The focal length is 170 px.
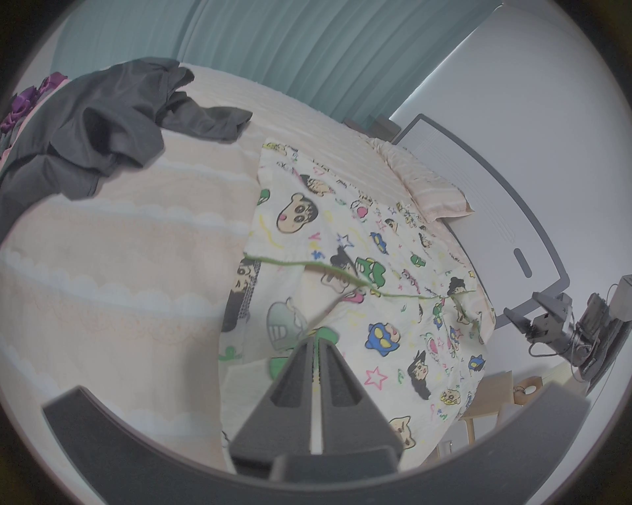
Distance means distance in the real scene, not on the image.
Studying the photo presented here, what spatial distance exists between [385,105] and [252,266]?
6.287 ft

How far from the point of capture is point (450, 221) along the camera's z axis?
2.724ft

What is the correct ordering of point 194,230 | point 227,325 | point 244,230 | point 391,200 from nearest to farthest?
point 227,325 → point 194,230 → point 244,230 → point 391,200

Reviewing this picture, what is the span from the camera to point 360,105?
1210 millimetres

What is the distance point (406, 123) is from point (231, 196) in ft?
5.42

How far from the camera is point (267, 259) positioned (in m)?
0.14

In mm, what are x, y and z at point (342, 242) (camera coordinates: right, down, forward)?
(36, -14, 227)

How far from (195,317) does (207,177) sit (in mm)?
152

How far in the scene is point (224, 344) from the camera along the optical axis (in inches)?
3.86

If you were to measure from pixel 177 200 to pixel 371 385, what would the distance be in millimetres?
252

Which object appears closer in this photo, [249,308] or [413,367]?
[249,308]

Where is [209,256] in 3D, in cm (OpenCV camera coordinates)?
(-8.6, 0.3, 12.4)

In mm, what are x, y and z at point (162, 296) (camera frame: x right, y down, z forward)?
(-105, 30, 91)

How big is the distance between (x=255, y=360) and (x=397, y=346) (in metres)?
0.16

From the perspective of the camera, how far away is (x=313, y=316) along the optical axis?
147mm

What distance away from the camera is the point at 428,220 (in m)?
0.64

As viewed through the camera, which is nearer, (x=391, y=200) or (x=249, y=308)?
(x=249, y=308)

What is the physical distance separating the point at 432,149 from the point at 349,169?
1.02 m

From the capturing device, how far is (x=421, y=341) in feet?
0.66

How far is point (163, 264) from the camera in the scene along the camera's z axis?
101mm

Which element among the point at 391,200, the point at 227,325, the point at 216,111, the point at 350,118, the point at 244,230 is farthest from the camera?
the point at 350,118

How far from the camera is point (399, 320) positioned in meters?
0.20

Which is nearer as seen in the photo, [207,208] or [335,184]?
[207,208]
